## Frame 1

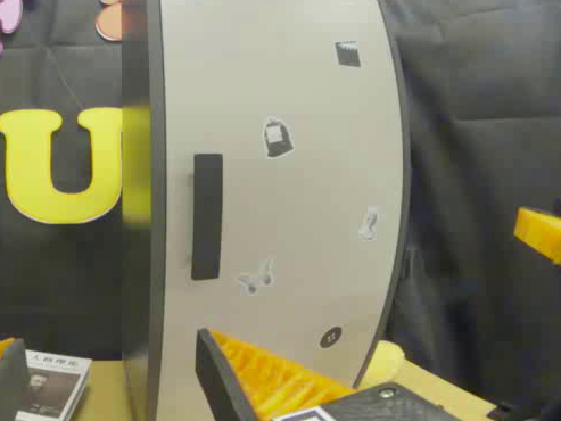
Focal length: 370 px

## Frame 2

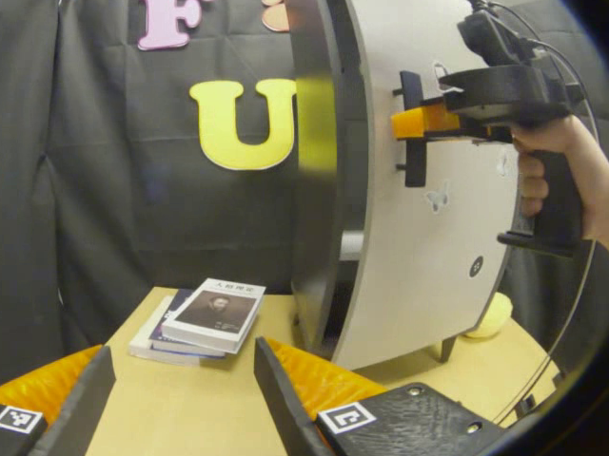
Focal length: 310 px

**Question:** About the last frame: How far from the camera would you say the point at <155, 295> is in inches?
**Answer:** ~36.0 inches

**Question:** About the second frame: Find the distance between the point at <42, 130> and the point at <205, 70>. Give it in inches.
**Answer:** ~23.5 inches

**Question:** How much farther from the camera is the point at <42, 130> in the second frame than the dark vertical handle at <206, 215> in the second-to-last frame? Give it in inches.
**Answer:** 11.2 inches

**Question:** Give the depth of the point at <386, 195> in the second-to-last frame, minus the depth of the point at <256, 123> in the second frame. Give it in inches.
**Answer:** -14.3 inches

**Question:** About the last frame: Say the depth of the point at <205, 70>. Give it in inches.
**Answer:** ~32.7 inches

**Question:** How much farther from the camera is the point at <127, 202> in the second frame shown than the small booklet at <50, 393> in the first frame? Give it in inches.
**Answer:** 12.8 inches

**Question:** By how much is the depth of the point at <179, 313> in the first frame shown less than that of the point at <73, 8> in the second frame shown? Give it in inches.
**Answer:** 7.6 inches

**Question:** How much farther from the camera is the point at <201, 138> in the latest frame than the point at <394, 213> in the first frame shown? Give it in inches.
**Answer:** 12.2 inches

